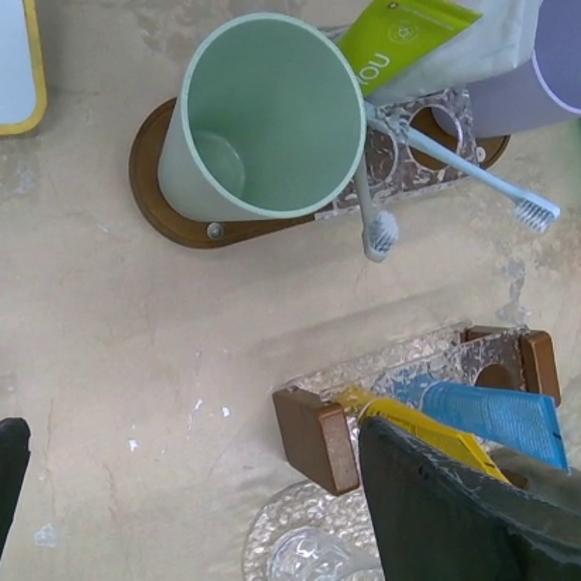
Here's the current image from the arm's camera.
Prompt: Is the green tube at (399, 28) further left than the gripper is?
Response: no

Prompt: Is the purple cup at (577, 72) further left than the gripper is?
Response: no

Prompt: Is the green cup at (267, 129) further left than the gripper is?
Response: no

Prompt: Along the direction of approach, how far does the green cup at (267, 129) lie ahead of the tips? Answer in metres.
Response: 0.222 metres

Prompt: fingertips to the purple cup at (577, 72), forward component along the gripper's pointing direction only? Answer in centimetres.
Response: 27.7 centimetres

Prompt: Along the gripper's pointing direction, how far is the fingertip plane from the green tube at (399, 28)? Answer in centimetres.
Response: 19.0 centimetres

